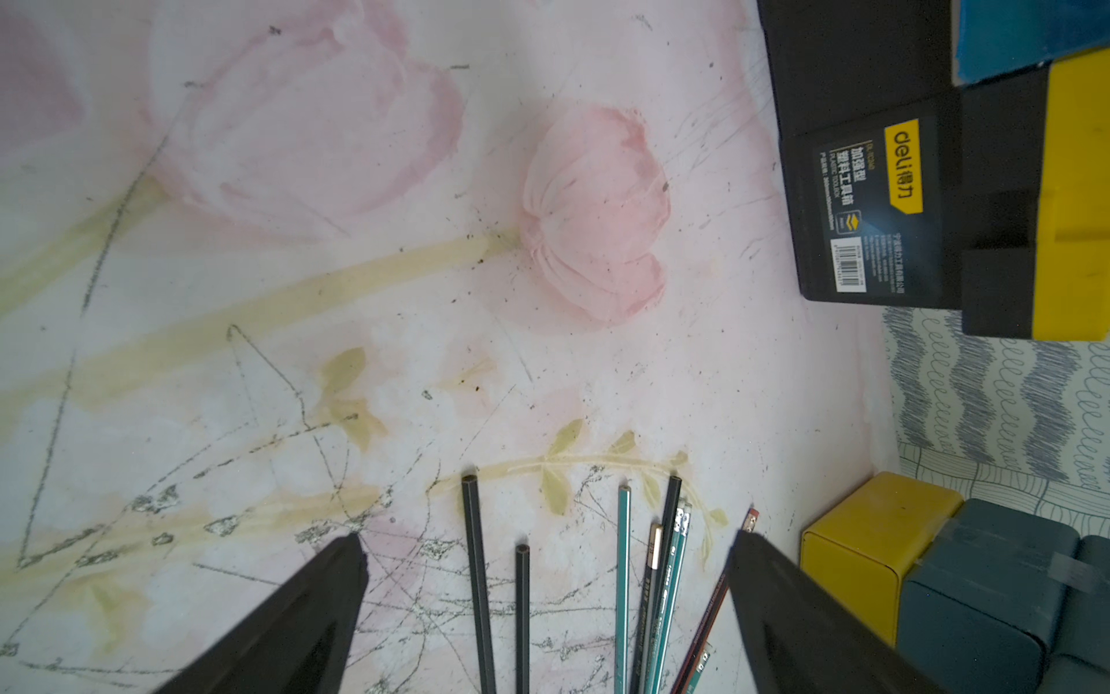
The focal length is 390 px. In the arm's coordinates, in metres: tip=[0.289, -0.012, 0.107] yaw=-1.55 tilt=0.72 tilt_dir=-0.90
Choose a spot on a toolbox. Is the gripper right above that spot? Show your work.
Toolbox: at (871, 198)
Where the gripper would land: (427, 452)
Offset right in the picture ≈ 0.284 m
Offset up in the picture ≈ 0.130 m
Picture right, in the arm's axes = (cos(yaw), sin(yaw)) = (cos(-1.55), sin(-1.55)) = (0.021, -1.000)
Picture up, in the arm's axes = (-sin(yaw), cos(yaw)) = (1.000, 0.021)
Move = offset right × picture right + offset up × picture up = 0.284 × (0.021, -1.000) + 0.130 × (1.000, 0.021) = (0.136, -0.281) m
Target = tip + move = (0.289, -0.012) + (0.136, -0.281) = (0.425, -0.293) m
Distance to move = √(0.136² + (-0.281)²) = 0.312 m
Lined up (within 0.02 m)? 0.312 ≥ 0.02, so no
